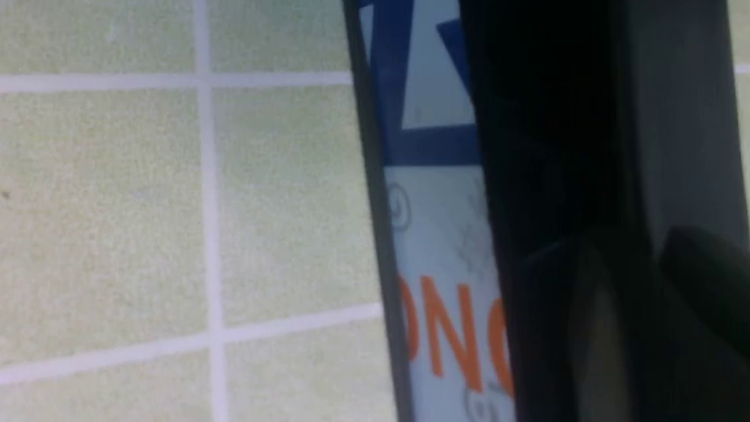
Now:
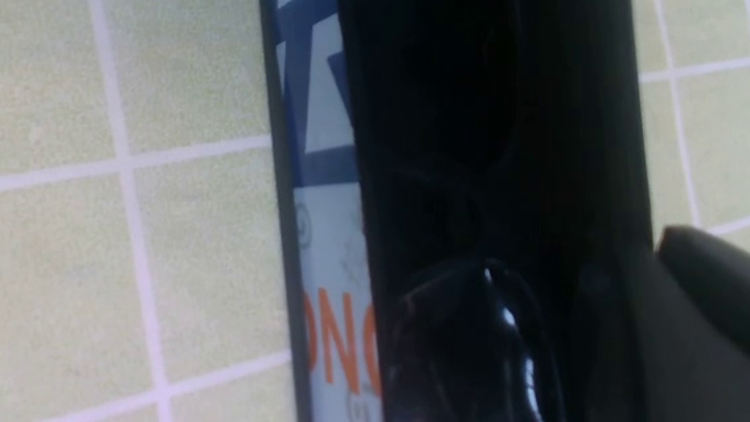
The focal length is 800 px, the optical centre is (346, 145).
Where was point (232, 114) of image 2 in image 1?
[319, 44]
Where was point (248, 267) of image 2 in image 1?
[318, 213]
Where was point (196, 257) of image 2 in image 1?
[267, 194]
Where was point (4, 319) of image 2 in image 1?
[58, 234]
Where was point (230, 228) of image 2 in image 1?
[305, 167]
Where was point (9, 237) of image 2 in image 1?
[73, 143]
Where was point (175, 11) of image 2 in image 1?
out of view
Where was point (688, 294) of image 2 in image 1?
on the gripper
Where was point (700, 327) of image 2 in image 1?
on the gripper
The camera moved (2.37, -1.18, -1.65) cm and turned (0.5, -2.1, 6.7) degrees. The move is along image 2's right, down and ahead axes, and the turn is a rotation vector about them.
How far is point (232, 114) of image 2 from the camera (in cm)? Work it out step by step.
Match in image 1: (319, 44)
Lens distortion: small
Without the rotation = (319, 44) rotated by (-0.5, 2.1, -6.7) degrees = (337, 53)
Disparity in x = 337 - 232 = 105 px
Pixels from centre = 337 - 346 = -9 px
Depth = (focal length × move right - pixels from centre × move ahead) / disparity = (800 × 2.37 - (-9) × (-1.65)) / 105 = (1896 - 14.85) / 105 = 1881.15 / 105 = 17.9 cm
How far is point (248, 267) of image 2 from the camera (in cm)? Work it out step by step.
Match in image 1: (318, 213)
Lens distortion: small
Without the rotation = (318, 213) rotated by (-0.5, 2.1, -6.7) degrees = (356, 221)
Disparity in x = 356 - 248 = 108 px
Pixels from centre = 356 - 346 = 10 px
Depth = (focal length × move right - pixels from centre × move ahead) / disparity = (800 × 2.37 - 10 × (-1.65)) / 108 = (1896 - (-16.5)) / 108 = 1912.5 / 108 = 17.7 cm
